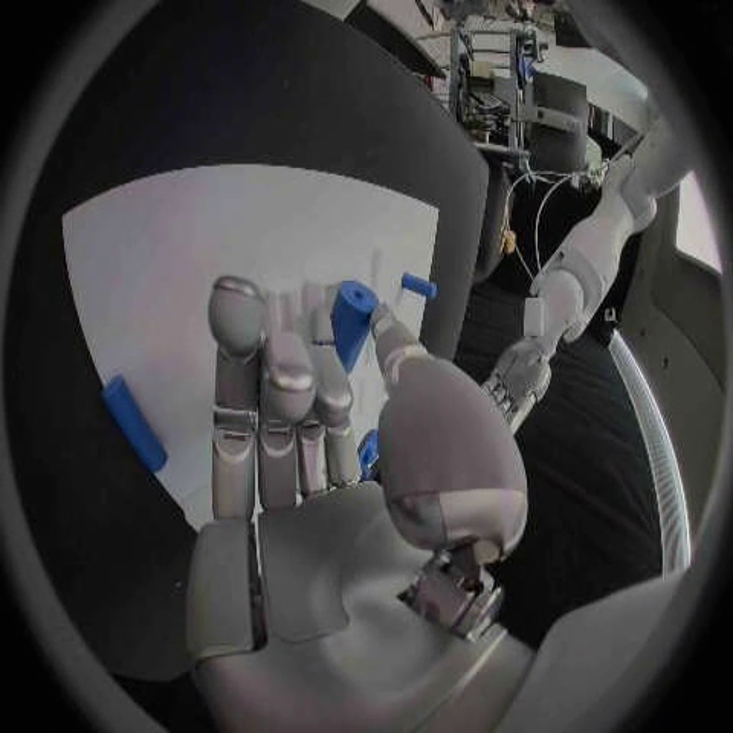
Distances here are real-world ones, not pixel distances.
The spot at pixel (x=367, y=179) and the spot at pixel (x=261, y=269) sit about 12.4 cm from each other.
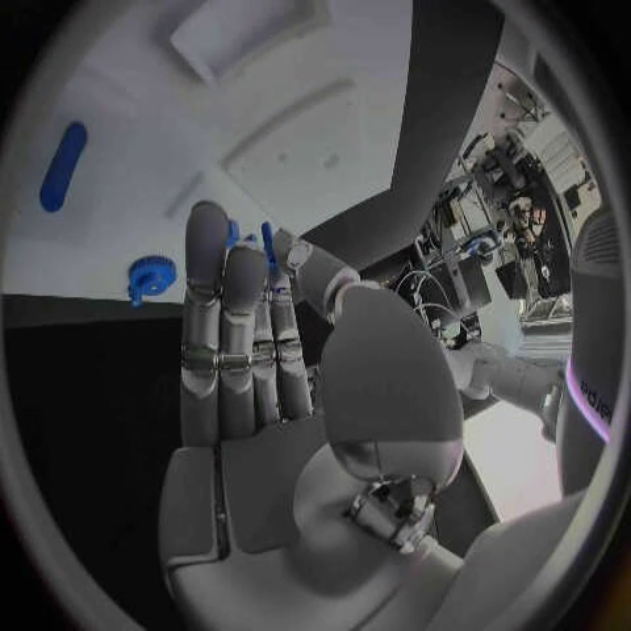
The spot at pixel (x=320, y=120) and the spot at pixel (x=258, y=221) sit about 12.0 cm from each other.
